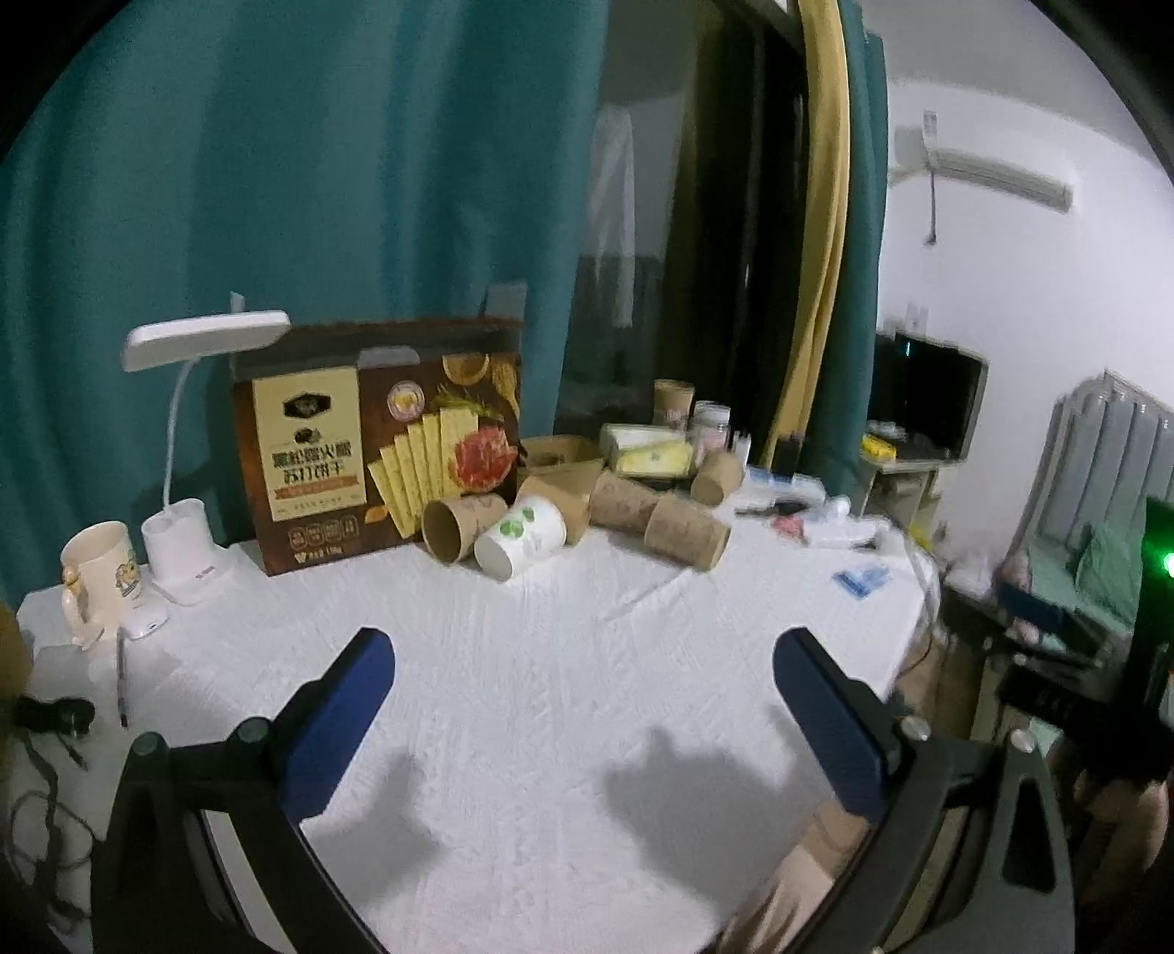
<question>Suppose a sheet of paper hides the photo's right half. Would most of the cracker box at pixel (360, 425) be hidden?
A. no
B. yes</question>
<answer>A</answer>
<question>Someone mistakenly called the bigger of these two the smaller one. Which did they call smaller, the cracker box at pixel (360, 425) or the white paper cup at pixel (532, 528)?
A. the white paper cup
B. the cracker box</question>
<answer>B</answer>
